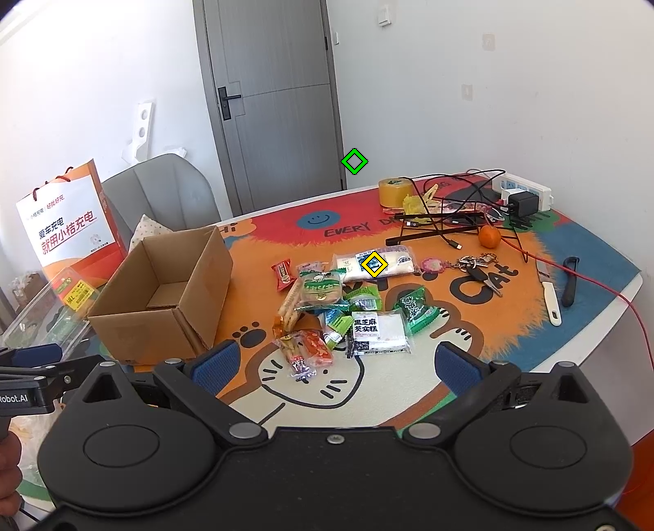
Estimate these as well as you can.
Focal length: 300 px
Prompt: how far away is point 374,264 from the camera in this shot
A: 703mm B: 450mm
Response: B

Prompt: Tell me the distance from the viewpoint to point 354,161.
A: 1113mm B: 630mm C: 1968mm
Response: C

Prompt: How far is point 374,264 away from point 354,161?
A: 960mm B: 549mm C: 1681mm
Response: C

